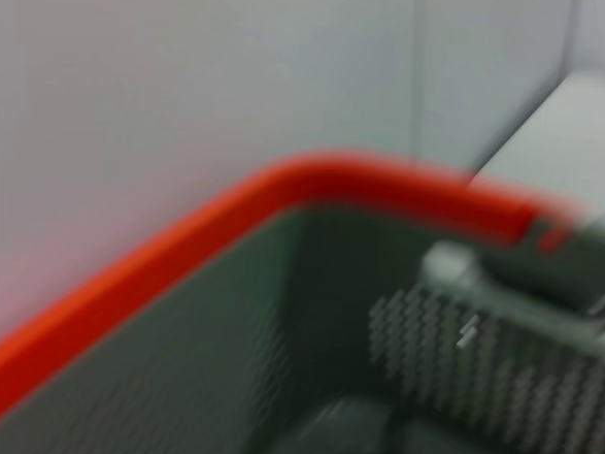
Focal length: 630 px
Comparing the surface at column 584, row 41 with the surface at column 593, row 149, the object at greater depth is the surface at column 584, row 41.
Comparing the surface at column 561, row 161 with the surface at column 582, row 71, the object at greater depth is the surface at column 582, row 71.
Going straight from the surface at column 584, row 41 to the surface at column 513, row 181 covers 26.6 centimeters.
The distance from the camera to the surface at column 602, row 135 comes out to 60.9 centimeters.
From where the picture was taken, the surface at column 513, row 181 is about 58.2 centimeters away.
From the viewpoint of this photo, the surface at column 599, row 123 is 62.8 centimeters away.
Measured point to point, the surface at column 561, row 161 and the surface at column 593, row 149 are 3.1 centimeters apart.
